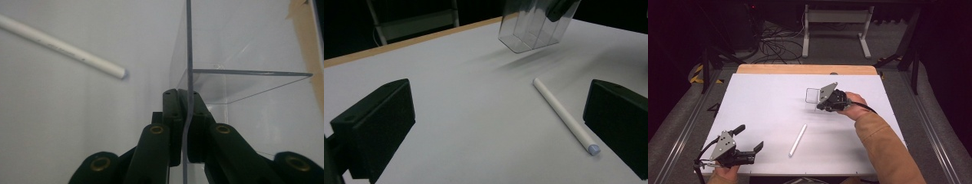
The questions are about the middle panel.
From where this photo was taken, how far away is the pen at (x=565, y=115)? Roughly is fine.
9 in or so.

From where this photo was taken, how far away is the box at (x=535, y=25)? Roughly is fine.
12 in or so.

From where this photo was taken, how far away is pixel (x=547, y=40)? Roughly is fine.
13 in or so.

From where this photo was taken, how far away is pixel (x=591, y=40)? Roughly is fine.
18 in or so.

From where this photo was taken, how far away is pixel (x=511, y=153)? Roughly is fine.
8 in or so.

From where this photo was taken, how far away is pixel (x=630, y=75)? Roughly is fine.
13 in or so.

